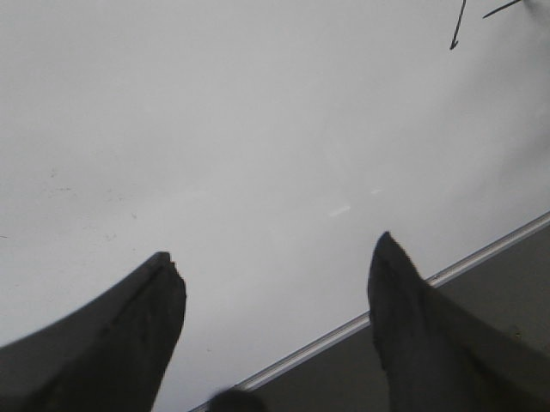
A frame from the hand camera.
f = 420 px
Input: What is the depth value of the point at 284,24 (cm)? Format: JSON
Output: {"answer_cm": 31.9}
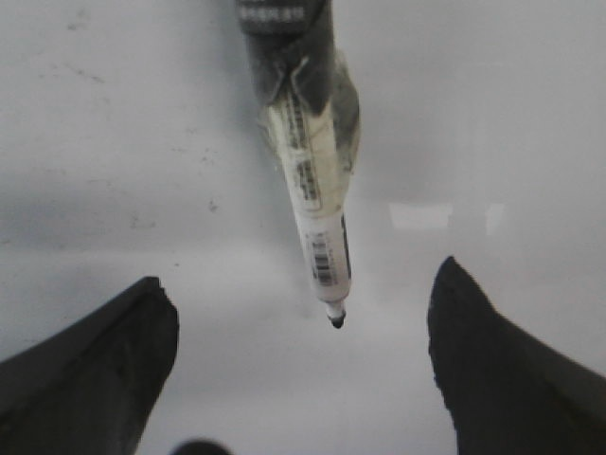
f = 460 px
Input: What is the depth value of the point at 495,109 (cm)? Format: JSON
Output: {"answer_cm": 14.4}
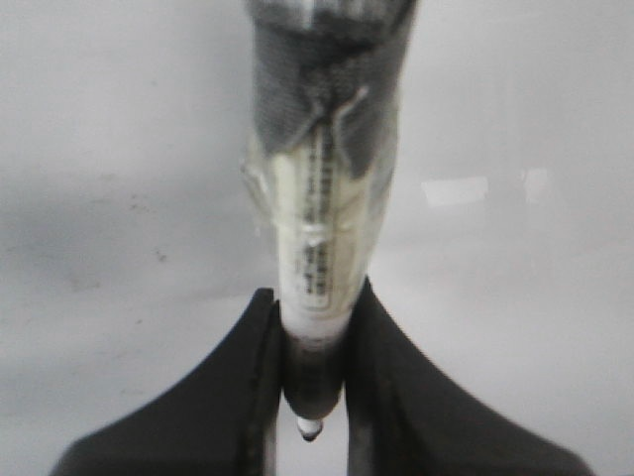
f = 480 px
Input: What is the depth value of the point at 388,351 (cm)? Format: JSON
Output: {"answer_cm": 9.0}
